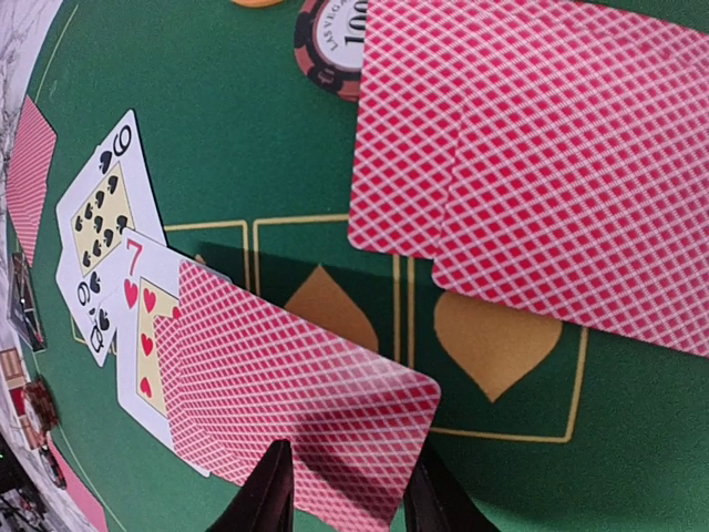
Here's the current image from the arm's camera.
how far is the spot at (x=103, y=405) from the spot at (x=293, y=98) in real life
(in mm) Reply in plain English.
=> The segment joining the spot at (x=293, y=98) and the spot at (x=103, y=405) has a length of 179 millimetres.
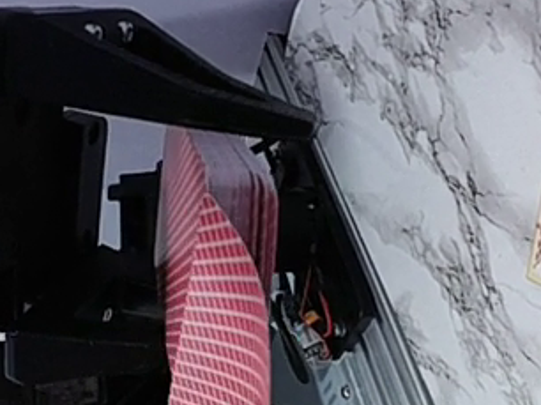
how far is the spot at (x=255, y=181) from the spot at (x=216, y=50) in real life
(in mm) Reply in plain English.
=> The segment joining the spot at (x=216, y=50) and the spot at (x=255, y=181) has a length of 521 millimetres.
